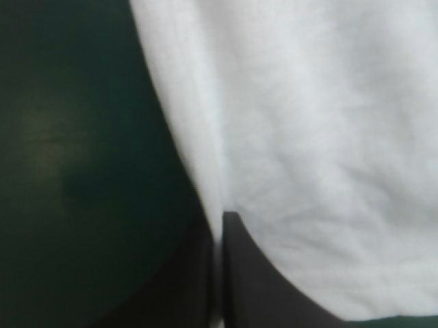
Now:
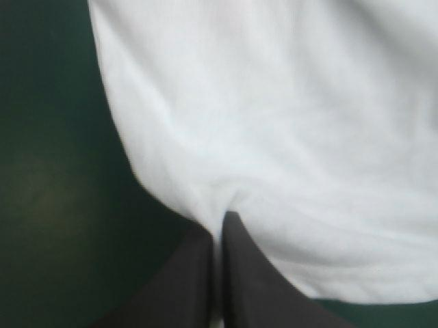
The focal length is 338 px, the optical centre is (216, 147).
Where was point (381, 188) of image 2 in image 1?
out of view
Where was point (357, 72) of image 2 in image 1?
out of view
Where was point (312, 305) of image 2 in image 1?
on the gripper
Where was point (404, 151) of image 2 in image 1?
out of view
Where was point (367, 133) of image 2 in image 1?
out of view
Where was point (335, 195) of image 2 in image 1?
out of view
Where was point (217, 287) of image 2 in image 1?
on the gripper
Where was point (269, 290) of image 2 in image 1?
on the gripper
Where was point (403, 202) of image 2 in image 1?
out of view
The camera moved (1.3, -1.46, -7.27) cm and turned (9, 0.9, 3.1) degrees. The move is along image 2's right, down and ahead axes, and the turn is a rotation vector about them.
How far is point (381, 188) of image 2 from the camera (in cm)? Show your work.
Match in image 1: out of view, so can't triangulate
Estimated depth ~ 17.0 cm
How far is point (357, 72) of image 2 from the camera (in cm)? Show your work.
Match in image 1: out of view, so can't triangulate
Estimated depth ~ 16.2 cm
